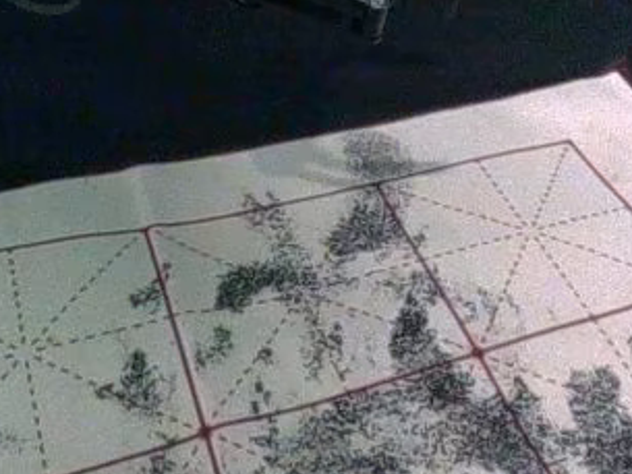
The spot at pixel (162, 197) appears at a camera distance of 34.9 centimeters.
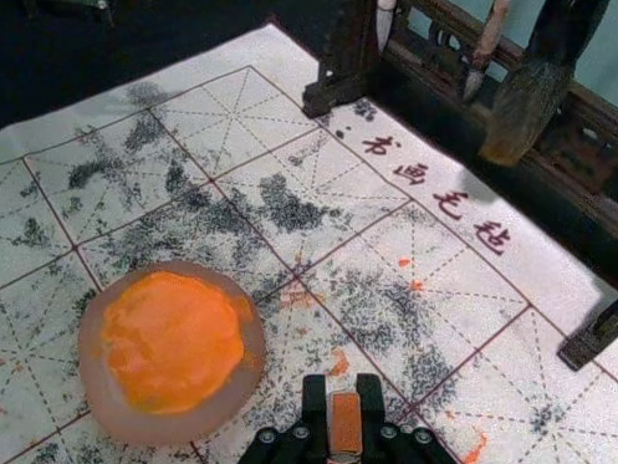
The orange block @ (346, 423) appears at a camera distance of 14.1 centimeters.
